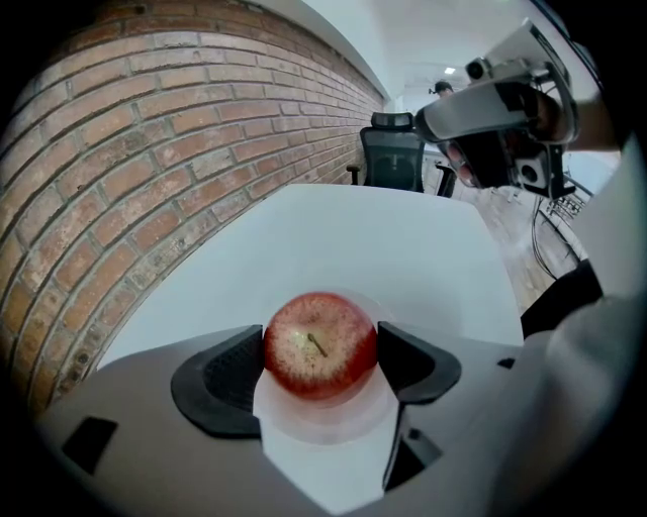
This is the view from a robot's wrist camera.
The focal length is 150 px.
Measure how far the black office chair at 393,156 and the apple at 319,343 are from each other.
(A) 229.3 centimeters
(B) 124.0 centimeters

B

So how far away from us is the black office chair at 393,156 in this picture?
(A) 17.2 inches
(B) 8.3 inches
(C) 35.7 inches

C

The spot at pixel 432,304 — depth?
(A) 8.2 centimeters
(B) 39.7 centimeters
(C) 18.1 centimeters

C

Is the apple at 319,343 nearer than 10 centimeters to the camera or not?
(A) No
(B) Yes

B

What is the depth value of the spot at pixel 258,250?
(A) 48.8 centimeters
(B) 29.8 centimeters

B

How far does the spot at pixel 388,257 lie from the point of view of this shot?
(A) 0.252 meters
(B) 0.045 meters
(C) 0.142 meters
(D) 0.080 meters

A

